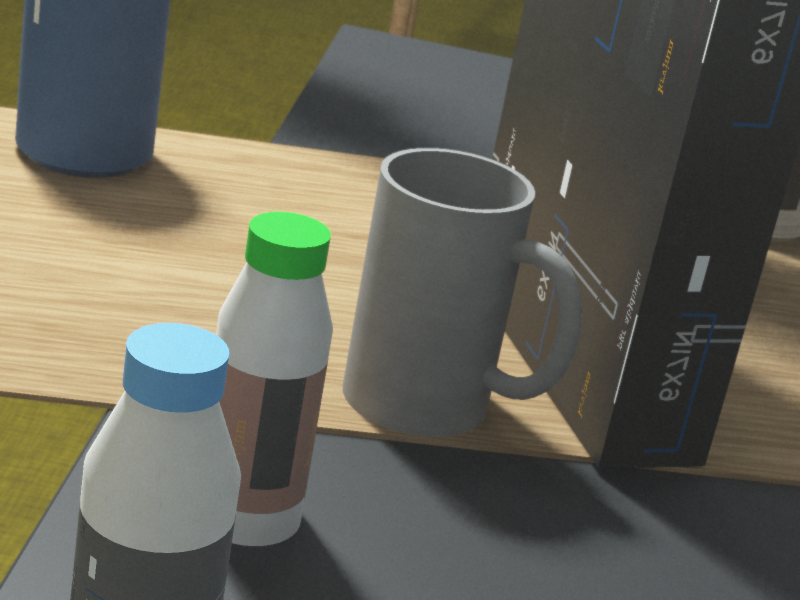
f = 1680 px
depth margin the mug @ (448, 294) over the bottle @ (276, 370): 3.7 inches.
camera range to the spot at (759, 285): 37.2 inches.
closer to camera (the spot at (293, 183) vs the spot at (169, 475)): The spot at (169, 475).
estimated depth of the spot at (398, 325): 28.2 inches.
measured distance the mug @ (448, 294) to the bottle @ (276, 370): 4.6 inches.
distance between the spot at (637, 453) and the spot at (398, 325): 4.8 inches.
how much farther the spot at (637, 453) is than the spot at (213, 386): 9.9 inches.
